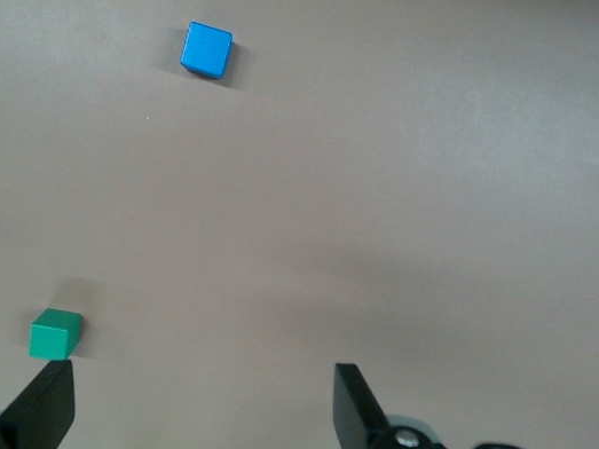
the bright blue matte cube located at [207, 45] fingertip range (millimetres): 425
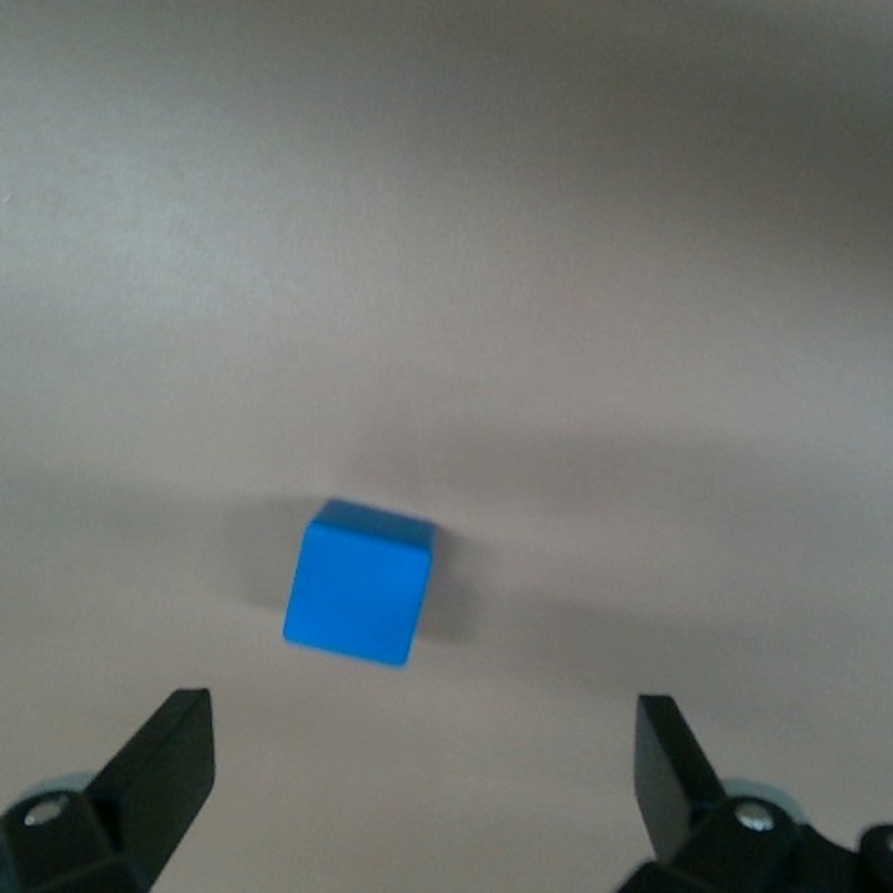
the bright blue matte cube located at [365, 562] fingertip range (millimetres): 123
